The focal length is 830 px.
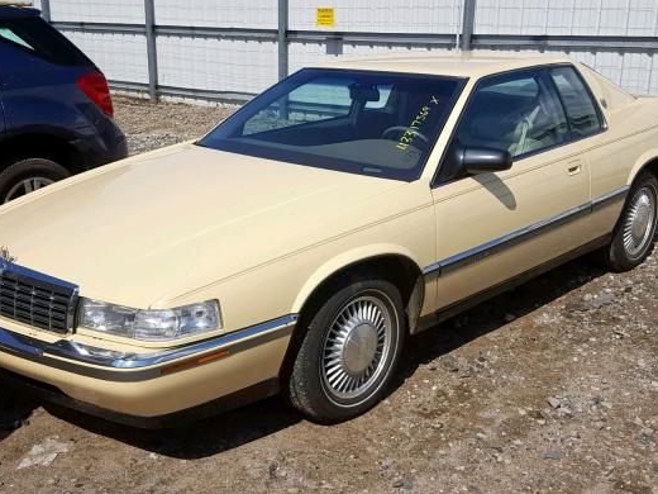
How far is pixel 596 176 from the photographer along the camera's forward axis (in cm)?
512

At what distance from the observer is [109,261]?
10.9 feet

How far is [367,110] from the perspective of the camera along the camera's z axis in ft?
15.1

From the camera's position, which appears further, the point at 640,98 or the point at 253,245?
the point at 640,98

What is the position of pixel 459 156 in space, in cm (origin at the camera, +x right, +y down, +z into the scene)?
(65, -45, 411)

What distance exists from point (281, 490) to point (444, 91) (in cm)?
225

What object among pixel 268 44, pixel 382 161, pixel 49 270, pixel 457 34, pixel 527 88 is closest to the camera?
pixel 49 270

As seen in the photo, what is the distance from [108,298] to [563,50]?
7903mm

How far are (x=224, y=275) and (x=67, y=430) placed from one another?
4.01 feet

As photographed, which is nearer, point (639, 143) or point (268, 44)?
point (639, 143)

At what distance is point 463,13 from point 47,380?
839cm

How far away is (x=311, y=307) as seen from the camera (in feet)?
11.6

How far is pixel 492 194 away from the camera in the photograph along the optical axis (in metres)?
4.29

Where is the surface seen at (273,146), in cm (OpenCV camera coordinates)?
(-31, -56, 460)

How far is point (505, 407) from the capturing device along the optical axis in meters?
4.06

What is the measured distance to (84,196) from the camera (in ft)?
13.6

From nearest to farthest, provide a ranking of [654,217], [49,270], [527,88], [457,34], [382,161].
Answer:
[49,270], [382,161], [527,88], [654,217], [457,34]

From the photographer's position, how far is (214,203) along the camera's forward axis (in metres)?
3.79

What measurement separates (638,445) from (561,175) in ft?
5.49

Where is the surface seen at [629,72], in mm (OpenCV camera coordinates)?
(3339, -1934, 9255)

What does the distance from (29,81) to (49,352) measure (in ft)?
10.5

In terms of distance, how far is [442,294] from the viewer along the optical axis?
13.6 feet

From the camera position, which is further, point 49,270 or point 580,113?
point 580,113
